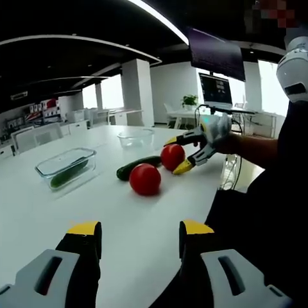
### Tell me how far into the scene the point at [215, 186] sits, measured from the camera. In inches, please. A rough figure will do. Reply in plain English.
The distance from the camera to the point at [215, 186] is 12 in.

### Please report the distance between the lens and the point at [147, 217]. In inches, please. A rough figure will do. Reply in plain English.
The point at [147, 217] has a depth from the camera of 9 in.

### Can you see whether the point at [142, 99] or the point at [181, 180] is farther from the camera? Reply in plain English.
In this photo, of the point at [142, 99] and the point at [181, 180], the more distant one is the point at [142, 99].

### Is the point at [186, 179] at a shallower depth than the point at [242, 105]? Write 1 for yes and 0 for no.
1

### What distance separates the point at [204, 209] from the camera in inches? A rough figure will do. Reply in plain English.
In this image, the depth of the point at [204, 209] is roughly 9 in.

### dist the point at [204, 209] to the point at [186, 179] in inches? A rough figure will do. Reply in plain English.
Measured point to point, the point at [204, 209] and the point at [186, 179] are 5 in apart.

